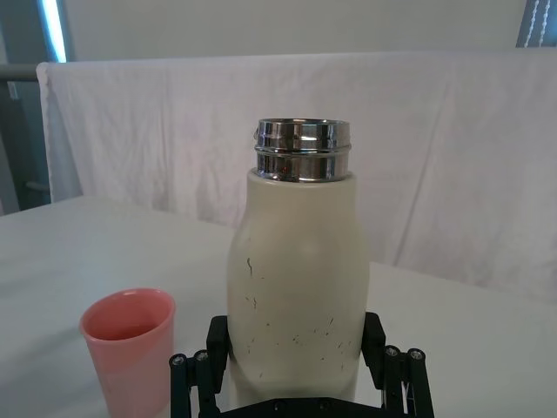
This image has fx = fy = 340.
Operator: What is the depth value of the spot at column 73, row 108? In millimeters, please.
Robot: 873mm
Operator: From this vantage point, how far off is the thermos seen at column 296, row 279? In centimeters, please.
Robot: 13.7cm
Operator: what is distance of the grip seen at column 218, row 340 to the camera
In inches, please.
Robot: 6.1in
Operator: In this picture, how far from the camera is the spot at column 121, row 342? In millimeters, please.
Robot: 230mm
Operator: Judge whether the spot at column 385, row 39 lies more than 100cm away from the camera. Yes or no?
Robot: no
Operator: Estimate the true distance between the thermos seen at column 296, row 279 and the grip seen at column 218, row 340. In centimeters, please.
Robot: 5.1cm
